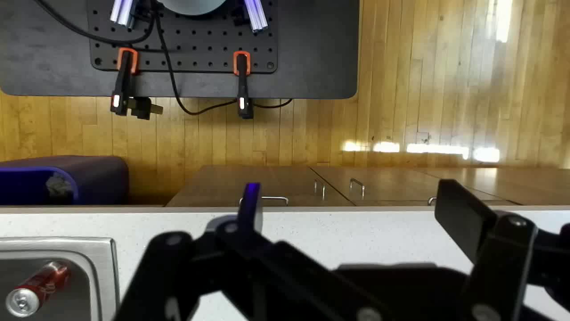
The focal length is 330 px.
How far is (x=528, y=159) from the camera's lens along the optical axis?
168.3 cm

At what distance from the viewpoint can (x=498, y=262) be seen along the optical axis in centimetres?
9.0

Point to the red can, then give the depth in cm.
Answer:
(42, 286), 51.4 cm

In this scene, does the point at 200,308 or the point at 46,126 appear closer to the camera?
the point at 200,308

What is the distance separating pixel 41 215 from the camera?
0.533m

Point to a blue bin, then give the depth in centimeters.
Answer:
[103, 178], 112.6 centimeters

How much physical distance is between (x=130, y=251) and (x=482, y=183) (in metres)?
1.059

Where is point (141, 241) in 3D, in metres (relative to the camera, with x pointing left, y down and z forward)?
(0.252, 0.140, 0.566)

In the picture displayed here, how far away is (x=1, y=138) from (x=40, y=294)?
118.6 centimetres

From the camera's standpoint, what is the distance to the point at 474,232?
0.129 meters

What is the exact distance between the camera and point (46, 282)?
1.709ft

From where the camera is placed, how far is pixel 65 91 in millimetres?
512

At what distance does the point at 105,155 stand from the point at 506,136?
1913 millimetres

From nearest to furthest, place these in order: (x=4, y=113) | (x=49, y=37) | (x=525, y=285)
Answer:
1. (x=525, y=285)
2. (x=49, y=37)
3. (x=4, y=113)

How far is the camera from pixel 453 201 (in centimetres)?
14.5

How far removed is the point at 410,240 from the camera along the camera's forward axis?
604 millimetres

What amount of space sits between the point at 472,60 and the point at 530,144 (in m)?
0.540

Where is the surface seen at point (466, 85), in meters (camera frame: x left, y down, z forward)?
(-0.875, -0.369, 1.592)

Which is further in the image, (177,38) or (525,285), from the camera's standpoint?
(177,38)
